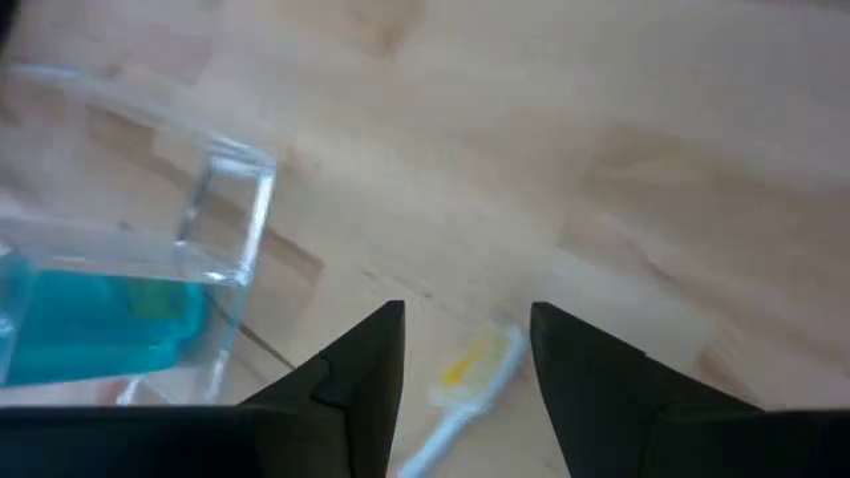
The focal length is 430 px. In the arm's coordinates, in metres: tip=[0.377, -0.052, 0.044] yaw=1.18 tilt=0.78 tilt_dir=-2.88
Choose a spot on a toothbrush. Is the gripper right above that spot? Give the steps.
Toothbrush: at (468, 379)
Going straight down, the gripper lands at: (517, 324)
Offset right in the picture ≈ -0.017 m
Offset up in the picture ≈ -0.018 m
Picture right, in the arm's axes = (cos(yaw), sin(yaw)) = (cos(1.18), sin(1.18)) = (0.381, 0.925)
Picture up, in the arm's axes = (-sin(yaw), cos(yaw)) = (-0.925, 0.381)
Move = offset right * picture right + offset up * picture up = -0.017 * (0.381, 0.925) + (-0.018) * (-0.925, 0.381) = (0.010, -0.023) m
Goal = tip + move = (0.377, -0.052) + (0.010, -0.023) = (0.387, -0.075) m
Distance to move = sqrt(0.010^2 + (-0.023)^2) = 0.025 m
Lined up (within 0.02 m)? 0.025 >= 0.02, so no
